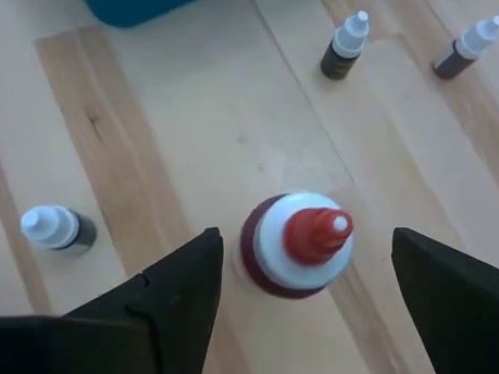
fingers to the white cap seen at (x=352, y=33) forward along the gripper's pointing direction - 10.9 centimeters
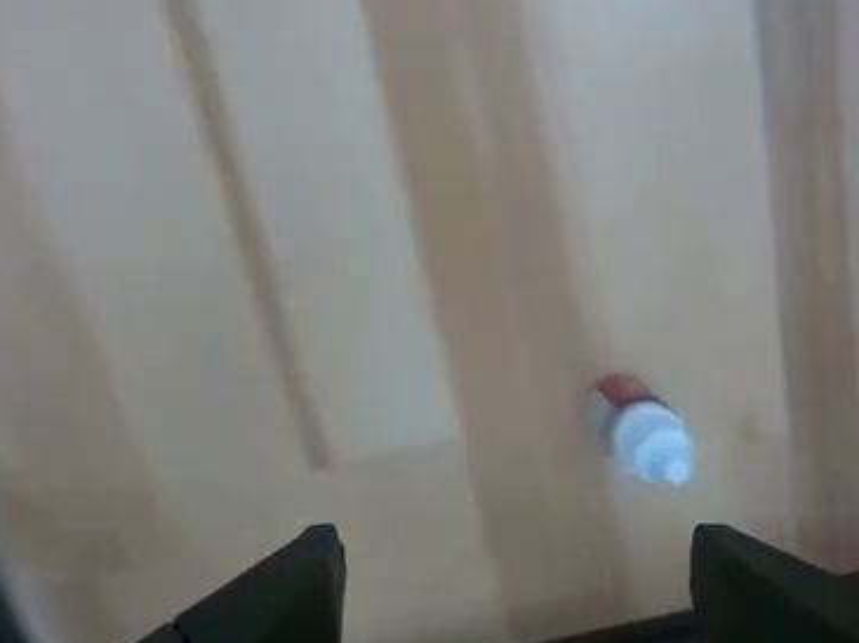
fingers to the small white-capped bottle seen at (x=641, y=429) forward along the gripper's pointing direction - 6.7 centimeters
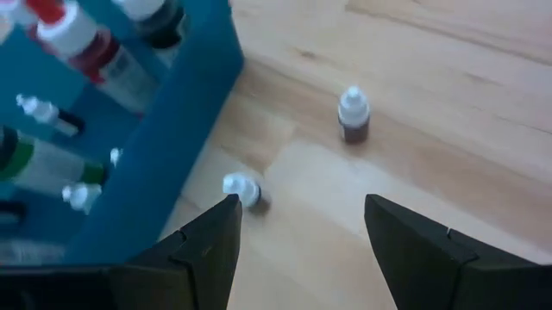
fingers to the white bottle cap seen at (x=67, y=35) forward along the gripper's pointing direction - 7.4 centimeters
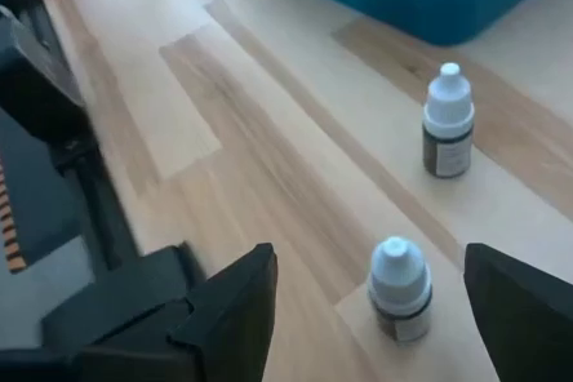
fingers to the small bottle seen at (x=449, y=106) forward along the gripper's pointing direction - 5.0 centimeters
